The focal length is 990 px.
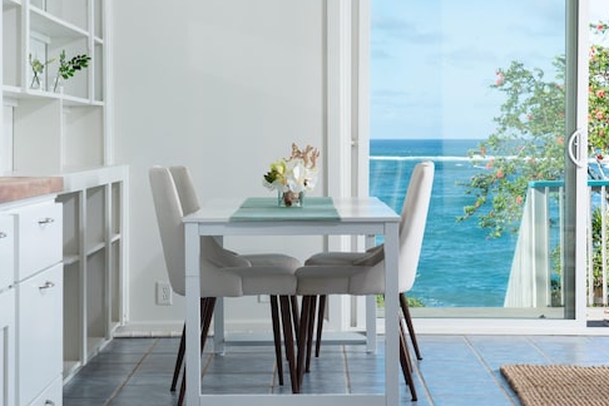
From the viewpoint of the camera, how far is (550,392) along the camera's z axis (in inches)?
160

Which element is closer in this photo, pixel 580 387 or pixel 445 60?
pixel 580 387

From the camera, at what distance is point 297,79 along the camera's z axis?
211 inches

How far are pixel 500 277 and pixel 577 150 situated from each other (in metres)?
0.81

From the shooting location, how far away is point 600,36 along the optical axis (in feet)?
22.9

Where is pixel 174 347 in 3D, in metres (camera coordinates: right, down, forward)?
(-0.67, 0.75, 5.12)

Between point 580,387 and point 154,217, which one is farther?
point 154,217

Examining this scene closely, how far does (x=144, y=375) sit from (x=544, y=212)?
242 cm

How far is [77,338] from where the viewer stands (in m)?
4.44

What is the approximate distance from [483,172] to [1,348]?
372 cm

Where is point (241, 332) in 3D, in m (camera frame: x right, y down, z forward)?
(-0.34, 0.71, 5.41)

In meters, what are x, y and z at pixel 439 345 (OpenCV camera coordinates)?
(0.70, 0.74, 5.15)

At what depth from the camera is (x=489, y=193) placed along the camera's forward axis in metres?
5.56

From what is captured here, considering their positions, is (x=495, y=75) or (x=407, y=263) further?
(x=495, y=75)

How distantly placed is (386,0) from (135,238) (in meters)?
1.90

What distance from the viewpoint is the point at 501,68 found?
5529 mm

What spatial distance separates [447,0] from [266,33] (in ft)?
3.36

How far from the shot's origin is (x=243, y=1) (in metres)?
5.35

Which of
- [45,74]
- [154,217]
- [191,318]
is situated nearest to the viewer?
[191,318]

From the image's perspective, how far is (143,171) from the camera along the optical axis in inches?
212

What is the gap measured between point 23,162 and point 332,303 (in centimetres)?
187

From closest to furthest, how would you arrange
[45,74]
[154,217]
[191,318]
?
[191,318]
[45,74]
[154,217]

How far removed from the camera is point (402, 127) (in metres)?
5.51
